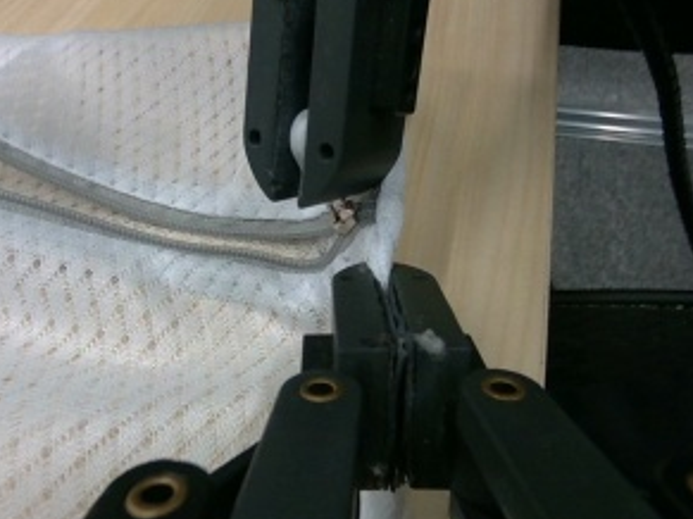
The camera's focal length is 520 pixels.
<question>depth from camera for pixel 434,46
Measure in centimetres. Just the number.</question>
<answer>17.9</answer>
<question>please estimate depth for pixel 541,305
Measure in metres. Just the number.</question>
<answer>0.117</answer>
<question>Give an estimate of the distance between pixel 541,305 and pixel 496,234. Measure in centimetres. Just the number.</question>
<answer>2.2</answer>
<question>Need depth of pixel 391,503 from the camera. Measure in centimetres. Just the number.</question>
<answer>7.8</answer>
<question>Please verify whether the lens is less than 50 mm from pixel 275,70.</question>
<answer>No.</answer>
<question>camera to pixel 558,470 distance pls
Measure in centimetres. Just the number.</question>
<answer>5.3</answer>
